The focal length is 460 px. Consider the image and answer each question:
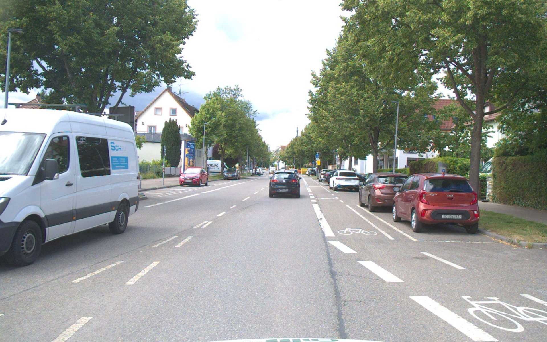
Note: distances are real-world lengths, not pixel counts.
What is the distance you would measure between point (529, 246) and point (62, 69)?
1739cm

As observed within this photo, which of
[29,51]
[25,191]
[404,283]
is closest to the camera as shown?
[404,283]

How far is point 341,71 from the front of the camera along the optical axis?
32934mm

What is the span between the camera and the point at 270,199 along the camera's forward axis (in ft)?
78.2

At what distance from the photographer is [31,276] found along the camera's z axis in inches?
264

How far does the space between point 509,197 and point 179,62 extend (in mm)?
15690

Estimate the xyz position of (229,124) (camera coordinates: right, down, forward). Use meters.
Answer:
(-6.80, -5.87, 64.16)

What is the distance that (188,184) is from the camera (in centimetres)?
3732

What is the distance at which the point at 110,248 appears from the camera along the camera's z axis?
9.00 m

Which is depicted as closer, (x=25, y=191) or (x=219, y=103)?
(x=25, y=191)

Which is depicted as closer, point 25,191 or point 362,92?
point 25,191

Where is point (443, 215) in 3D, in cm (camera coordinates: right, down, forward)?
(403, 109, 1119)

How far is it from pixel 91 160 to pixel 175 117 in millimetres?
55075

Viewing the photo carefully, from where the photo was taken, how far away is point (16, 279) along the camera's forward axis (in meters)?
6.45

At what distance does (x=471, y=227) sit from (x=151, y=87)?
16638mm

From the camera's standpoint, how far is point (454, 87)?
19087mm

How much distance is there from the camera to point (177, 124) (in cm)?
5605

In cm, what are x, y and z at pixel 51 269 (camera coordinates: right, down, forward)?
(-352, 150, 716)

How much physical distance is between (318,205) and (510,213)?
26.2 ft

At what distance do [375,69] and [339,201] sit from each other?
8865 millimetres

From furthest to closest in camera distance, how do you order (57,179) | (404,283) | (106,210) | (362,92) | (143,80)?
(362,92) > (143,80) > (106,210) > (57,179) > (404,283)

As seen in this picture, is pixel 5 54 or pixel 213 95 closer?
pixel 5 54

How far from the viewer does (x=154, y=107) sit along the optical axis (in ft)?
207
